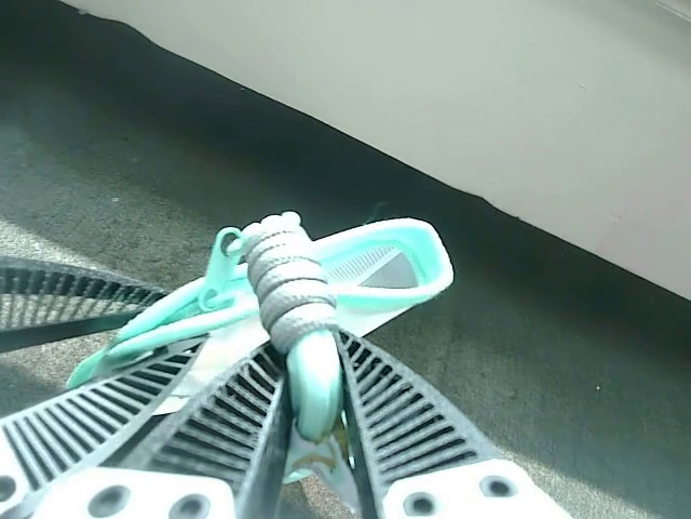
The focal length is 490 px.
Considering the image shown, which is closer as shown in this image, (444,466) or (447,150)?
(444,466)

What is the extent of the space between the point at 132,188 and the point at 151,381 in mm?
298

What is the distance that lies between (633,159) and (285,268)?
0.395 meters

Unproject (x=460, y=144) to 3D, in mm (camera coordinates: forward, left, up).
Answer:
(463, -96, 110)

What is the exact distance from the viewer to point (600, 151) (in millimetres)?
422

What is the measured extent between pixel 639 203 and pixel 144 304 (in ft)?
1.430

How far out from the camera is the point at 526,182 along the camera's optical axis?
0.468m

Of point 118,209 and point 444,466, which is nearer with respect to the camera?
point 444,466

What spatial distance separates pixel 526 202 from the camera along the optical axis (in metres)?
0.484

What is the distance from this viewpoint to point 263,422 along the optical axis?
0.099 meters

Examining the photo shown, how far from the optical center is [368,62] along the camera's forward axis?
440 mm

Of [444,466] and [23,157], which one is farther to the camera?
[23,157]

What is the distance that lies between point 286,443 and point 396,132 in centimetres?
40.7

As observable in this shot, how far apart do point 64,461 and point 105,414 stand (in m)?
0.015

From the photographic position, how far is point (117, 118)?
445mm

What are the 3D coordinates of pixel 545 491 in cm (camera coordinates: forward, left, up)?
(36.1, -13.8, -17.1)

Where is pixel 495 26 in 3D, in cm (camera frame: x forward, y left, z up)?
(38.1, -10.6, 18.1)

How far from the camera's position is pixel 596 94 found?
38.9 centimetres

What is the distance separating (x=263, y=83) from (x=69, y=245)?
0.246 meters

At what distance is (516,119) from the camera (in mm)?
426

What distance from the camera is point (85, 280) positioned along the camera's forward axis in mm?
152
